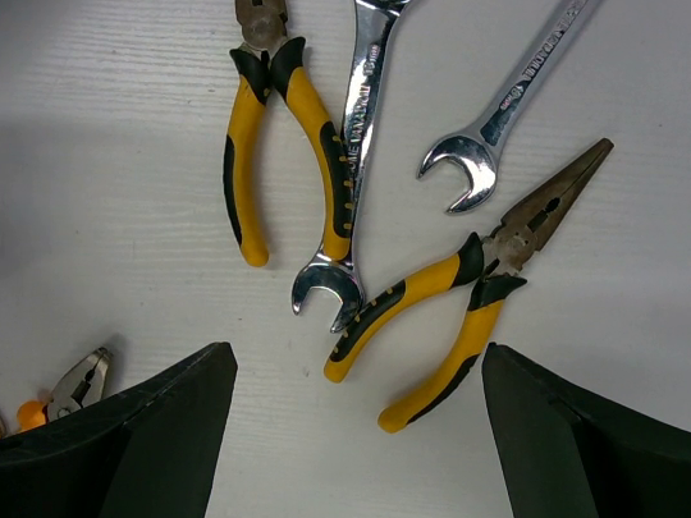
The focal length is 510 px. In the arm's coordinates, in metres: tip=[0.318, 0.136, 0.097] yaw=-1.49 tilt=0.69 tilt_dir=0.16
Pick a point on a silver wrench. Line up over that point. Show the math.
Silver wrench: pixel (475, 149)
Going straight down, the gripper lands at: (369, 299)
Error right in the image: about 0.048 m
Error up in the image: about 0.067 m
Image right, in the arm's axes = (cos(yaw), sin(yaw)) = (cos(-1.49), sin(-1.49)) = (0.081, -0.997)
Image up, in the arm's axes = (-sin(yaw), cos(yaw)) = (0.997, 0.081)
Move = error right * image right + error up * image up = 0.048 * (0.081, -0.997) + 0.067 * (0.997, 0.081) = (0.071, -0.042) m
Goal = tip + move = (0.318, 0.136) + (0.071, -0.042) = (0.389, 0.094) m
Distance to move = sqrt(0.071^2 + (-0.042)^2) = 0.082 m
Already lined up (within 0.02 m)? 0.082 >= 0.02, so no
